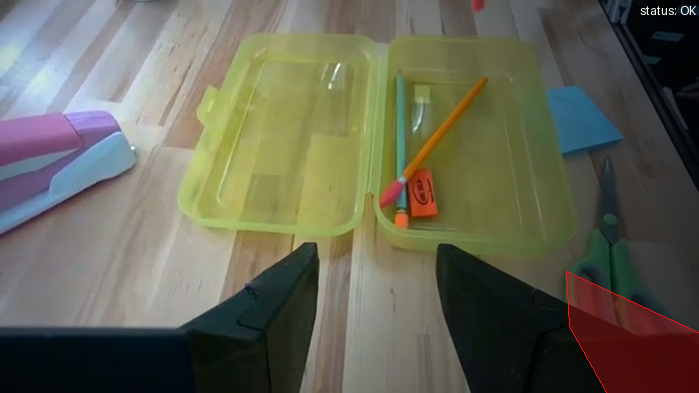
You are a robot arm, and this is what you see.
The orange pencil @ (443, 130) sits 316 mm from the camera.
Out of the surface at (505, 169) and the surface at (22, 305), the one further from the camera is the surface at (505, 169).
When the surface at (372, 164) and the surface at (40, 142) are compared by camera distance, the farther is the surface at (372, 164).
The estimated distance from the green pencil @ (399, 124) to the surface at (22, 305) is 307 mm.
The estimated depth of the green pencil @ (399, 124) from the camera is 324 mm.
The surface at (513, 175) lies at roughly 311 mm from the camera.
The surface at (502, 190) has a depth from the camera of 302 mm.
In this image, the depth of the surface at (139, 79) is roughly 337 mm.
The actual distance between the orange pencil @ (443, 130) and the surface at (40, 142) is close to 298 mm.
